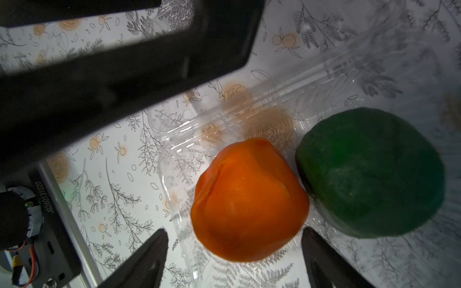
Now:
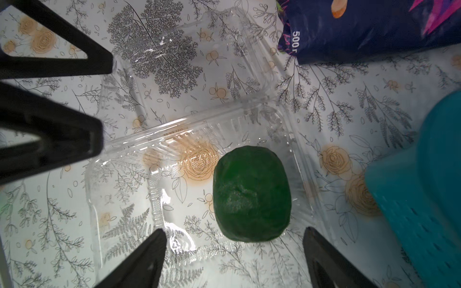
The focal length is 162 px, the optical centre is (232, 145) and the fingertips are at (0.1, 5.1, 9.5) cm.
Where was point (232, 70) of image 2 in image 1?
[301, 6]
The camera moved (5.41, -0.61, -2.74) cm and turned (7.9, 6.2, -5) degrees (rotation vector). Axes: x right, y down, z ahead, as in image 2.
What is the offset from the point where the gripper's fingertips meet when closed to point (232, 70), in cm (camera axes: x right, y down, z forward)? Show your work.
Match in image 1: (301, 6)
Lens distortion: small
Without the rotation = (301, 6) rotated by (-7.9, -6.2, 5) degrees = (285, 50)
Parallax in x = 285 − 232 = 53 px
Pixels from centre = 285 − 232 = 53 px
Depth = (focal length × move right − pixels from centre × move ahead) ÷ parallax = (162 × 5.41 − 53 × (-2.74)) ÷ 53 = (876.42 − (-145.22)) ÷ 53 = 1021.64 ÷ 53 = 19.3 cm
Right of the camera ≈ 0.0 cm
Down from the camera ≈ -8.3 cm
From the fingertips = (right, down, depth) − fingertips = (0.0, -8.3, 19.3) − (0.1, 5.1, 9.5) = (-0.1, -13.4, 9.8) cm
Between the fingers? no
